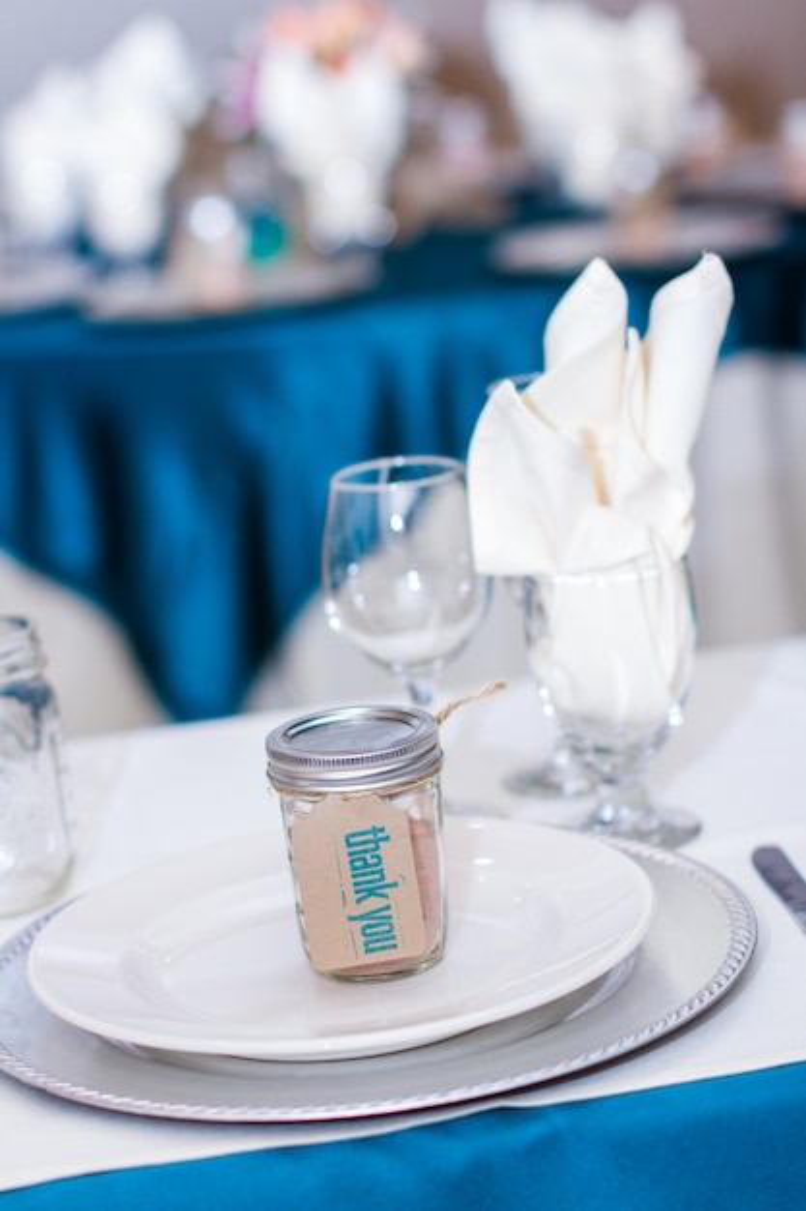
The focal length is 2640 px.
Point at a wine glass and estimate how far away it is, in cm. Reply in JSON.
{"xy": [619, 683], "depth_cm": 124.4}
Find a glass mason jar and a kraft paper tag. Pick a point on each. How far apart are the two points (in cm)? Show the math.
Glass mason jar: at (364, 836), depth ~ 107.5 cm
Kraft paper tag: at (358, 885), depth ~ 108.0 cm
Gap across the image ~ 2.0 cm
Depth gap = 108.0 - 107.5 = 0.5 cm
Total distance = sqrt(gap across the image**2 + depth gap**2) = sqrt(2.0**2 + 0.5**2) = 2.1 cm
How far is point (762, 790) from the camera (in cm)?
134.6
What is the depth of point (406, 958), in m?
1.082
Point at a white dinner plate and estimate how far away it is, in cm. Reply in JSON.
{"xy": [261, 975], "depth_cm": 110.6}
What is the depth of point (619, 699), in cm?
124.7
